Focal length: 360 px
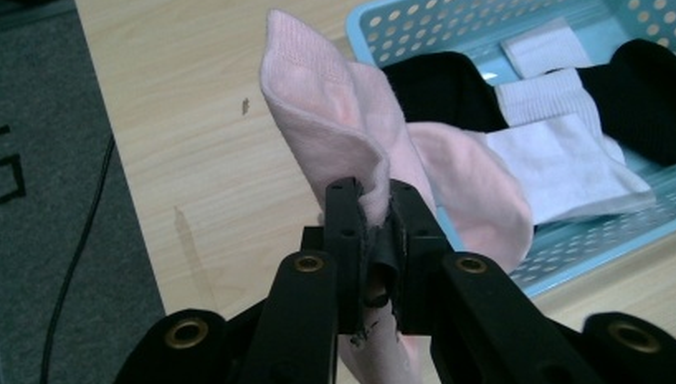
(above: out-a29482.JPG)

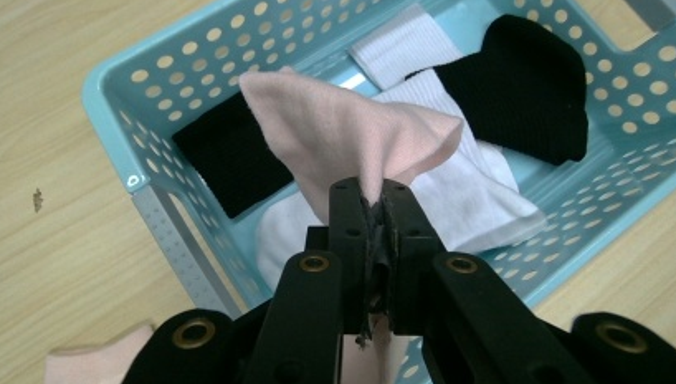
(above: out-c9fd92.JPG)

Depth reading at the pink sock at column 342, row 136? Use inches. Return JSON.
{"estimate_in": 5.2}
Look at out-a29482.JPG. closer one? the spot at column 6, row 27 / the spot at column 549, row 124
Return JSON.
{"estimate": "spot at column 549, row 124"}
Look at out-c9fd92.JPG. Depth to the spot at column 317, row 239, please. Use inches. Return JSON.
{"estimate_in": 3.5}
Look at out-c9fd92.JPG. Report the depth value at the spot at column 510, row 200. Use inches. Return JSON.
{"estimate_in": 8.6}
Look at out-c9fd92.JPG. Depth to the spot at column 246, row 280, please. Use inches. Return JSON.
{"estimate_in": 8.2}
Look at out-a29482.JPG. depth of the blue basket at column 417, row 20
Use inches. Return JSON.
{"estimate_in": 10.7}
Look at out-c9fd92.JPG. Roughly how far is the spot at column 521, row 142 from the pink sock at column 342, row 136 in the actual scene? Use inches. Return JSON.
{"estimate_in": 6.5}
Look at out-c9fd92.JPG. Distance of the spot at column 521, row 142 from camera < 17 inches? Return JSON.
{"estimate": true}
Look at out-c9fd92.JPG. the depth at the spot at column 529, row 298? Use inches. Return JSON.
{"estimate_in": 6.3}
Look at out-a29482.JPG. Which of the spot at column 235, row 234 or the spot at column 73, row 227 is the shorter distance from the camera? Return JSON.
{"estimate": "spot at column 235, row 234"}
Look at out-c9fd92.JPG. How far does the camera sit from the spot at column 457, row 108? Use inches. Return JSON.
{"estimate_in": 9.2}
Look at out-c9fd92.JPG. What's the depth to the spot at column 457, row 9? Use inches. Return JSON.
{"estimate_in": 11.1}
